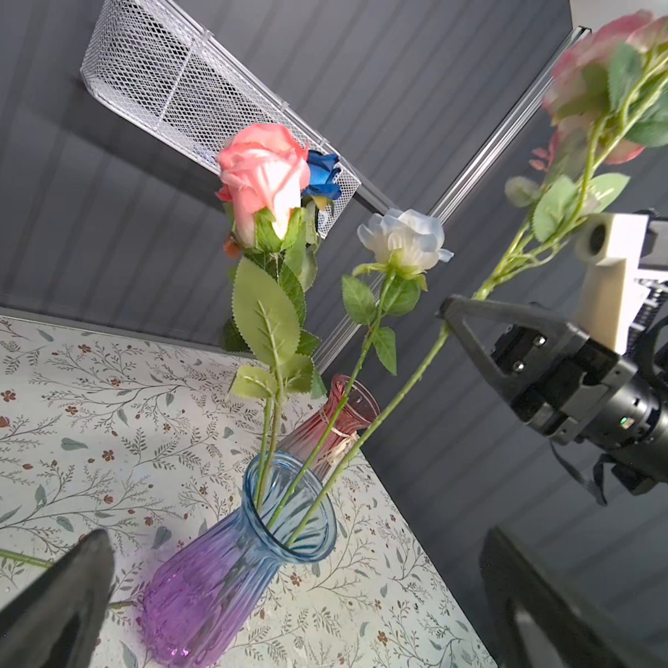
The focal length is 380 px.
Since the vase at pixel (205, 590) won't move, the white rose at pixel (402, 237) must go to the left in the image to meet it.
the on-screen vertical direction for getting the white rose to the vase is down
